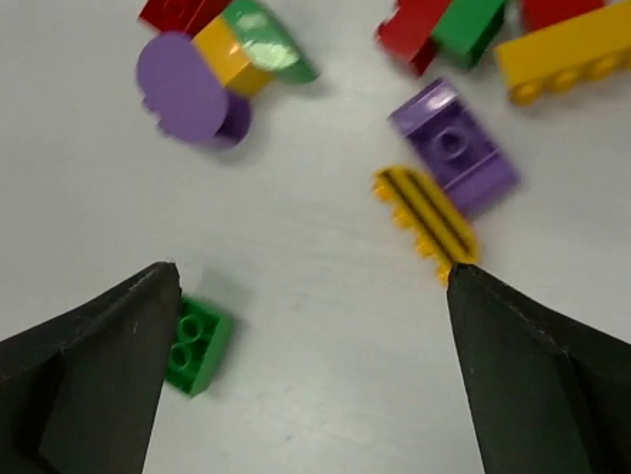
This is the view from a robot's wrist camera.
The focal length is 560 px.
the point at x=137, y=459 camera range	0.122 m
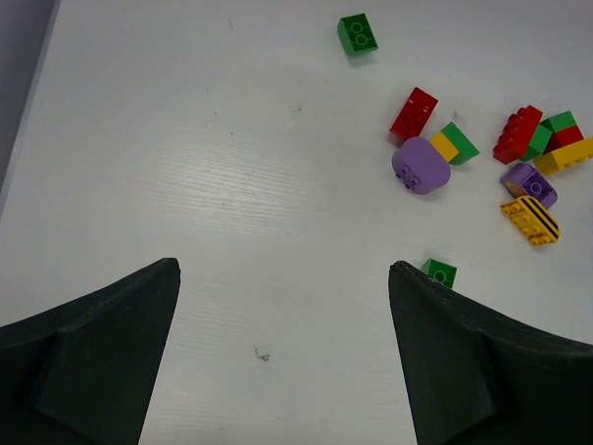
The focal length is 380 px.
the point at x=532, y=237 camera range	0.433 m
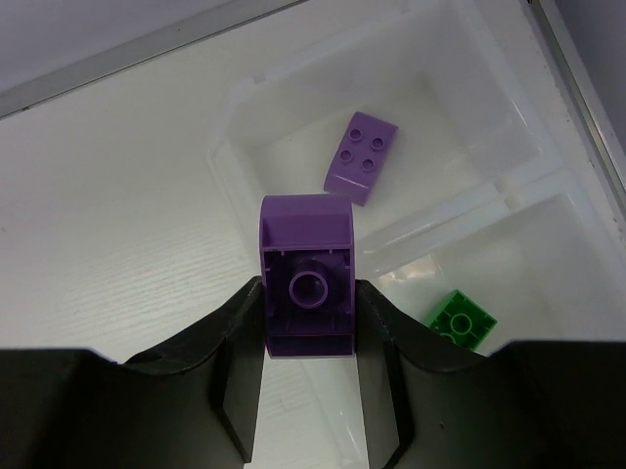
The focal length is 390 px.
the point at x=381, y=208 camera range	0.276 m
